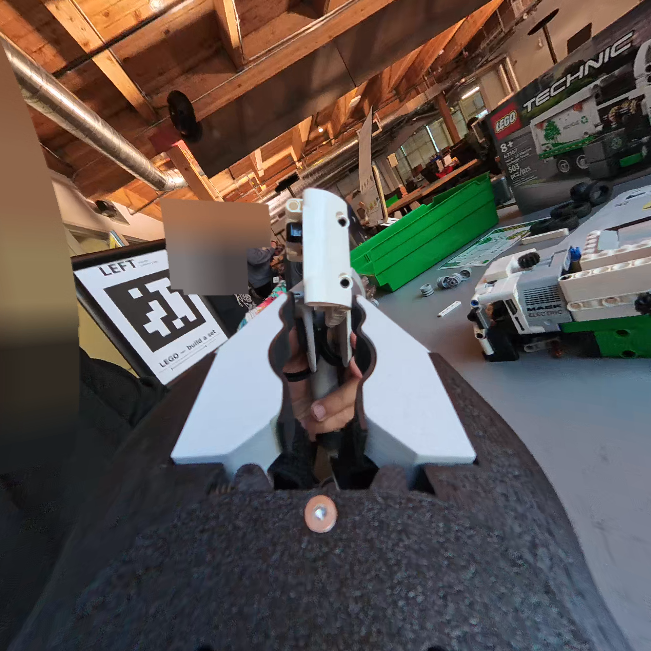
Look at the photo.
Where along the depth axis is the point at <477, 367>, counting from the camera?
24.1cm.
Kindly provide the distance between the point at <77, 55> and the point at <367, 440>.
408.6cm.
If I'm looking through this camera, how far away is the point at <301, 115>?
380.2cm.
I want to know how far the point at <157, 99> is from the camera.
330.6cm.
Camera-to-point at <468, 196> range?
53.0cm.
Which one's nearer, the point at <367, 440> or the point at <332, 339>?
The point at <367, 440>.
